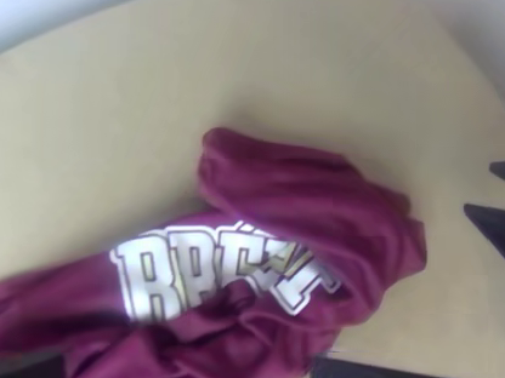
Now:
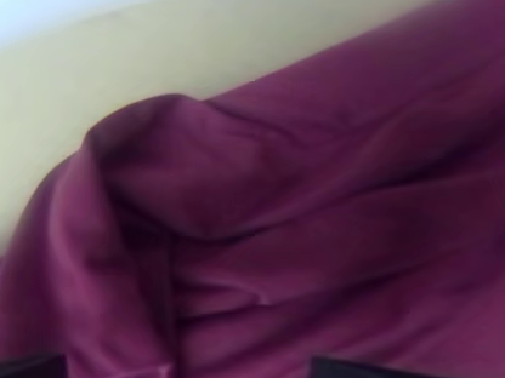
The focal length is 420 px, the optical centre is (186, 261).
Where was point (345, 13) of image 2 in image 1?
[220, 41]
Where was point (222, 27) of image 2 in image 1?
[94, 74]
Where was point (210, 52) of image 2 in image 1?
[77, 111]
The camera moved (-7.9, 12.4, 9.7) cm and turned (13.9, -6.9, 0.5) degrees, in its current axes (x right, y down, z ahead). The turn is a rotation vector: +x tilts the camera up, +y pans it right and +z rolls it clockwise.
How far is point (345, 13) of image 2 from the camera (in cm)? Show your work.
Match in image 1: (220, 41)
Lens distortion: too large to triangulate
Depth ~ 36.8 cm
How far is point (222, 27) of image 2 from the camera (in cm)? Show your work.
Match in image 1: (94, 74)
Lens distortion: too large to triangulate
Depth ~ 34.0 cm
